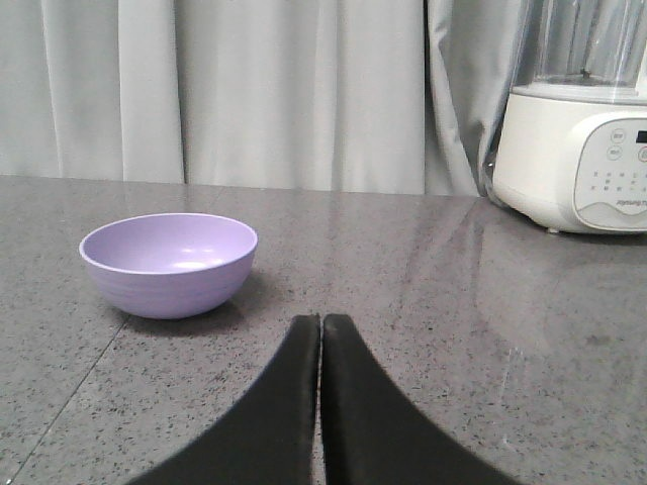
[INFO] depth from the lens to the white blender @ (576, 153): 22.5 in
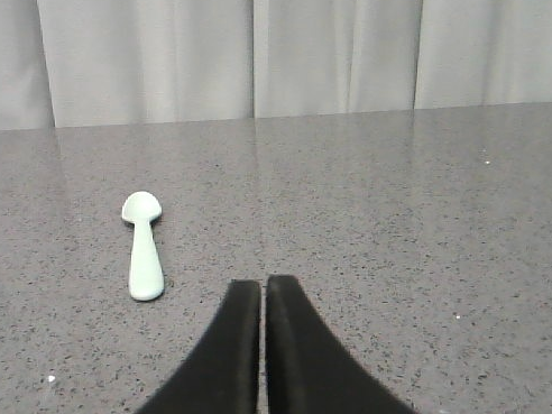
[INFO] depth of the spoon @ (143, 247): 15.6 in
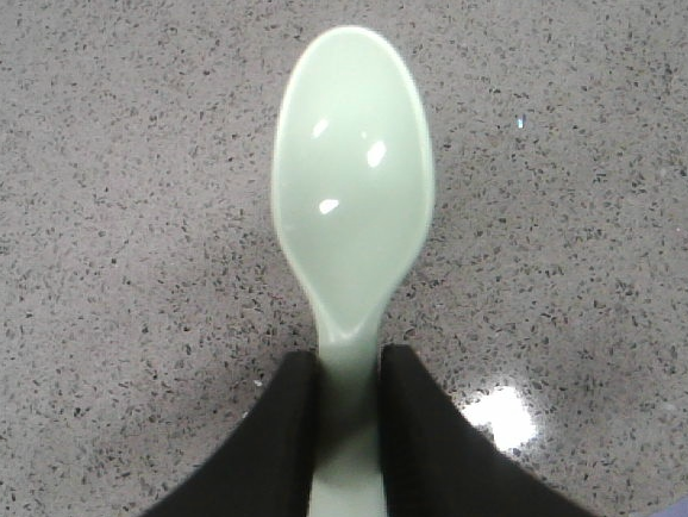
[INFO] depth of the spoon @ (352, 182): 4.4 in
